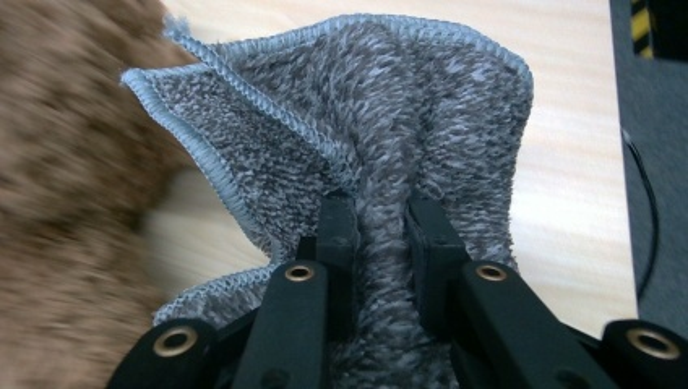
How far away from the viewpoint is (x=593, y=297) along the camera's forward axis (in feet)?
0.611

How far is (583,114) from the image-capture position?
0.235m

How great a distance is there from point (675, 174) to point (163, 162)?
4.290 feet

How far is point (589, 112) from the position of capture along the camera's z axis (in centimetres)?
23.5

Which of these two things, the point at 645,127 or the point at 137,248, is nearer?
the point at 137,248

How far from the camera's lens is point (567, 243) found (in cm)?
19.9

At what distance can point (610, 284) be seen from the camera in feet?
0.620

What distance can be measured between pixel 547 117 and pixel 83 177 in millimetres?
275

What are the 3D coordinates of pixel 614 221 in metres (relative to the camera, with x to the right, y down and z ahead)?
(0.157, 0.016, 0.203)

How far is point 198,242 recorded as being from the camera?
209mm

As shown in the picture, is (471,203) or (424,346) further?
(471,203)

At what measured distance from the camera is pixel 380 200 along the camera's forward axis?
8.6 cm

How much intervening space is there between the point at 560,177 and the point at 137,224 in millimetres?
261

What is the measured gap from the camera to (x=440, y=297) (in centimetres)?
7.5

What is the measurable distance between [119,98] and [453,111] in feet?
0.557

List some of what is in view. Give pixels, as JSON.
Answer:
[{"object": "grey cloth", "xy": [365, 122]}]

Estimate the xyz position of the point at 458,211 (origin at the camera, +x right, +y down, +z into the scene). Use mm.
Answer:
(32, 5, 98)

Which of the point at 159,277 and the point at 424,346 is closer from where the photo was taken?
the point at 424,346
